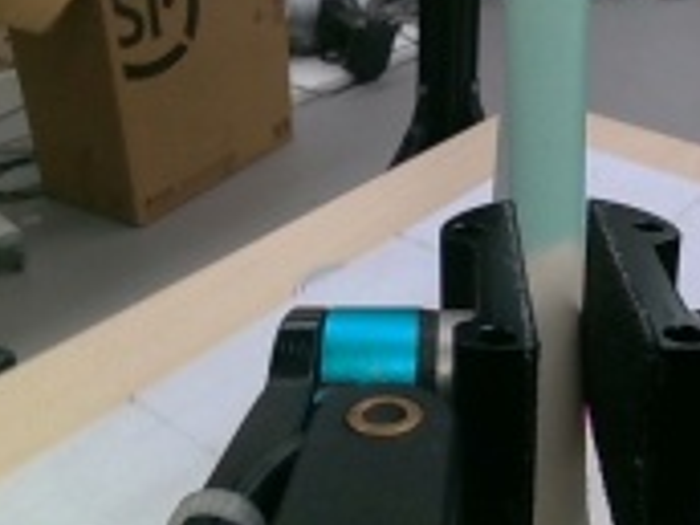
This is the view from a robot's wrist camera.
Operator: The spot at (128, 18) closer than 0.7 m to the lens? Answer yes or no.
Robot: No
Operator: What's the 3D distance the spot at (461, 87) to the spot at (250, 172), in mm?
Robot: 784
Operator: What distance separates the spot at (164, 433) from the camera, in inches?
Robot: 16.9
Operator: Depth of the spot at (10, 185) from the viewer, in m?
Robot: 2.084
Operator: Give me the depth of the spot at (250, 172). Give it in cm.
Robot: 210.8
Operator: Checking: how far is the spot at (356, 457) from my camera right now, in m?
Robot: 0.065
